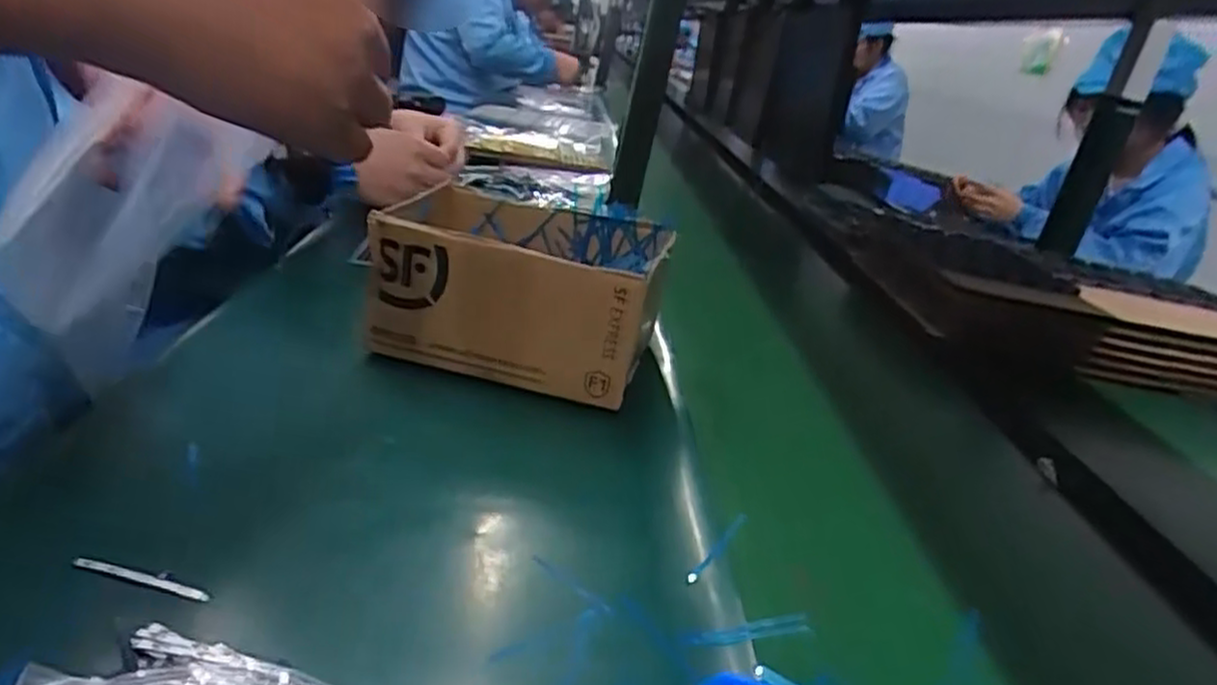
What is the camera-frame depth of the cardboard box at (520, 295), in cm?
59.6
